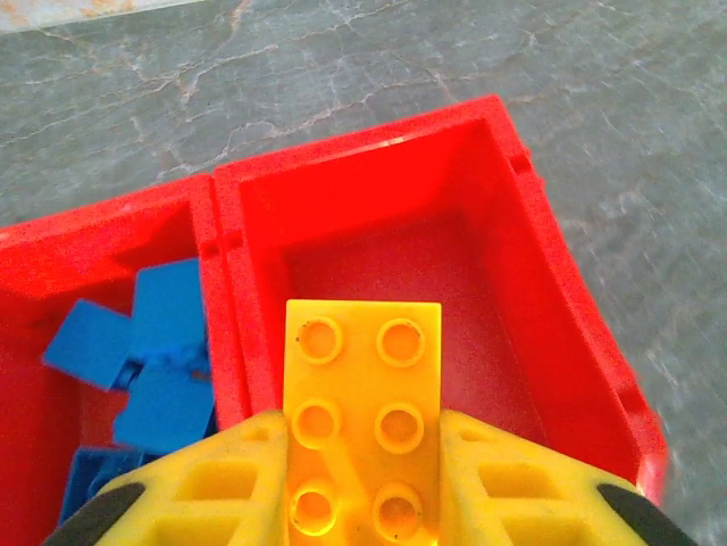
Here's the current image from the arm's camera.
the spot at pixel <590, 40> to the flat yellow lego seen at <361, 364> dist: 29.4 cm
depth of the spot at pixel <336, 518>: 8.5 cm
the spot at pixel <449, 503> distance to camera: 6.9 cm
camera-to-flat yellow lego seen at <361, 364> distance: 8.7 cm
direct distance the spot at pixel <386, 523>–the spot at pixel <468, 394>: 13.7 cm
